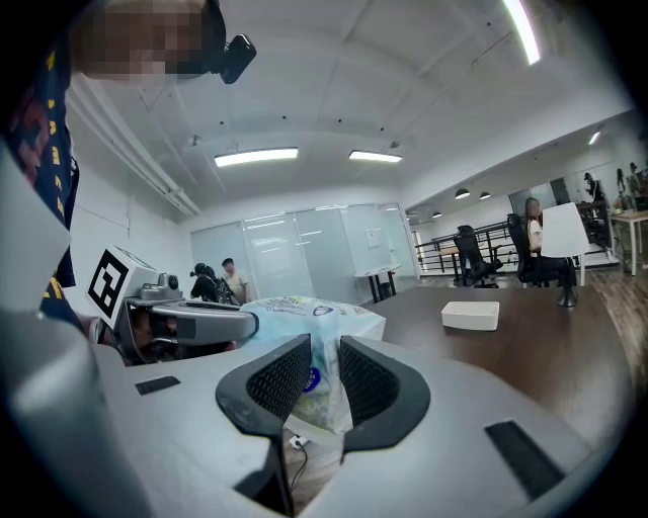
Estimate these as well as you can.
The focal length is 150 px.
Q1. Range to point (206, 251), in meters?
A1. Looks like 2.480 m.

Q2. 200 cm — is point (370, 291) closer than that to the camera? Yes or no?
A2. No.

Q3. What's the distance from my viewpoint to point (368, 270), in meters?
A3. I'd say 3.415 m.

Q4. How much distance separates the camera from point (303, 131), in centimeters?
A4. Depth: 231.2 cm.

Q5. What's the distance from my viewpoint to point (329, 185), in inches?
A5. Roughly 134.6 in.

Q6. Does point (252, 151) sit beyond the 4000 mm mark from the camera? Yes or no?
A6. No.

